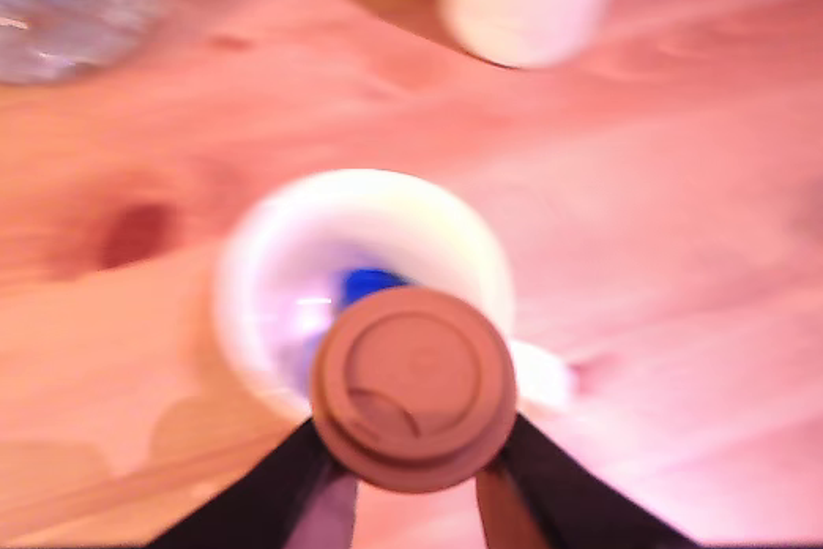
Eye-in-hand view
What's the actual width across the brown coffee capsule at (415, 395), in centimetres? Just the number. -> 2.7
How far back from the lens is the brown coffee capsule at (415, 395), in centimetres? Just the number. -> 9.3
